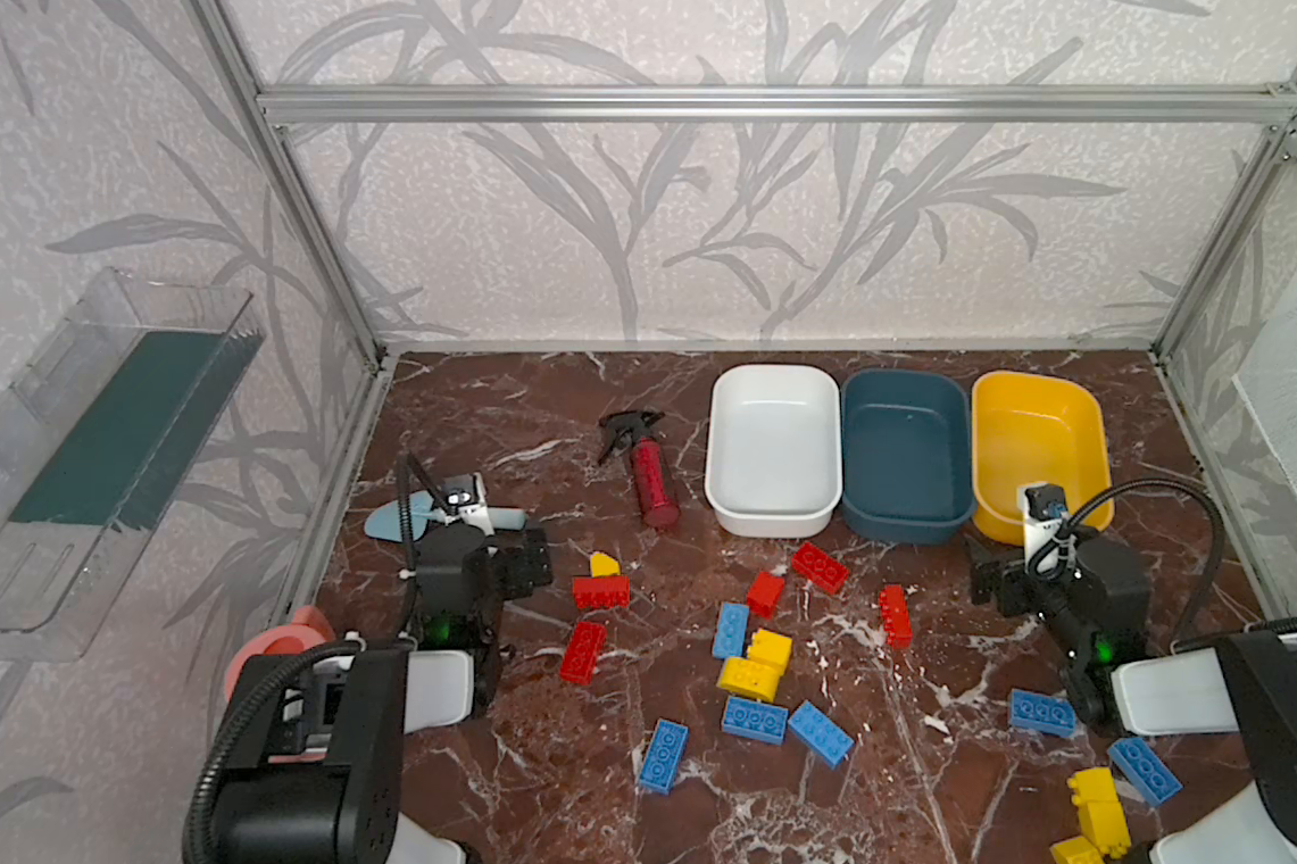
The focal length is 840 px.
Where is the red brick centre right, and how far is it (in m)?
(895, 607), 0.937 m
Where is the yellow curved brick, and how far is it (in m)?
(757, 680), 0.895 m
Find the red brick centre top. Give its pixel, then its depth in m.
(808, 562), 0.984 m
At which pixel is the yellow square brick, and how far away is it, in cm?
(765, 645), 90.7 cm
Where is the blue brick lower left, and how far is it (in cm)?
(661, 769), 83.2 cm
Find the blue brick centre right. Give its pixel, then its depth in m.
(830, 741), 0.856 m
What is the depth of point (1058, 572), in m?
0.83
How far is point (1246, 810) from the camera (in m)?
0.55
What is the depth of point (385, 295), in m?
1.19
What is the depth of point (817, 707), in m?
0.88
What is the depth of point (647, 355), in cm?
122.8
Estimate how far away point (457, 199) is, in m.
1.08
